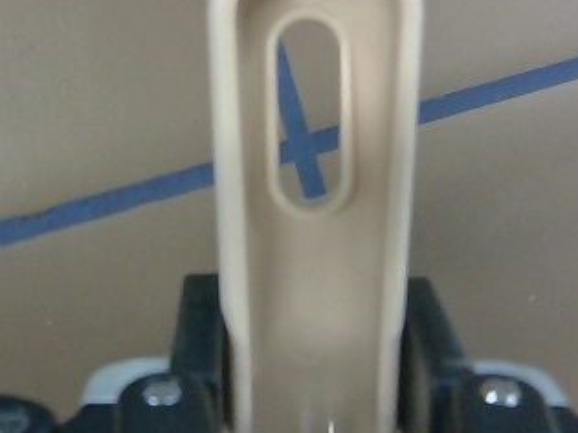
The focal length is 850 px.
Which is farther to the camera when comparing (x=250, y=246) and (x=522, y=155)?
(x=522, y=155)

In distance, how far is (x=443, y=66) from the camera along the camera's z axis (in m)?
0.375

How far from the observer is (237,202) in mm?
138

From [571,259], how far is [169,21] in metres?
0.205

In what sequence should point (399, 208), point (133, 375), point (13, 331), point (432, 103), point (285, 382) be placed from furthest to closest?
point (432, 103) → point (13, 331) → point (285, 382) → point (399, 208) → point (133, 375)

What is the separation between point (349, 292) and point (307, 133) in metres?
0.211

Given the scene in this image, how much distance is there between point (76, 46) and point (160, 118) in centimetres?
4.5

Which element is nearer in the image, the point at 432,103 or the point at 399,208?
the point at 399,208

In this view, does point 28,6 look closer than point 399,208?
No

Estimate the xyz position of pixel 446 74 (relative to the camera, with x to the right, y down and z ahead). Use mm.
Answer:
(70, -63, 376)

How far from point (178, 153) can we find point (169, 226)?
3.0 centimetres

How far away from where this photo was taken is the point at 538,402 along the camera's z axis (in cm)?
11.1

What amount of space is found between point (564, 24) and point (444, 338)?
293 mm

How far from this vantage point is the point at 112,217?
339 mm

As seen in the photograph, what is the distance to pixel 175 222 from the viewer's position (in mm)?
346

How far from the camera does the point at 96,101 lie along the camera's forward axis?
0.337 meters

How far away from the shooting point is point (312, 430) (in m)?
0.167

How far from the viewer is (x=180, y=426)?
0.105 meters

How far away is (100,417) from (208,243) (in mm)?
236

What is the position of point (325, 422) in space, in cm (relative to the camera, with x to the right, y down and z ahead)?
(0.7, 3.9, 16.6)

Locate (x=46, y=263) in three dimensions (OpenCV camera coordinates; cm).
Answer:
(-9.6, 1.8, 33.4)

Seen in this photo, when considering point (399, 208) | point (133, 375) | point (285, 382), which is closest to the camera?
point (133, 375)

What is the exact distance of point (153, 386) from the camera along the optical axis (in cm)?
11.4
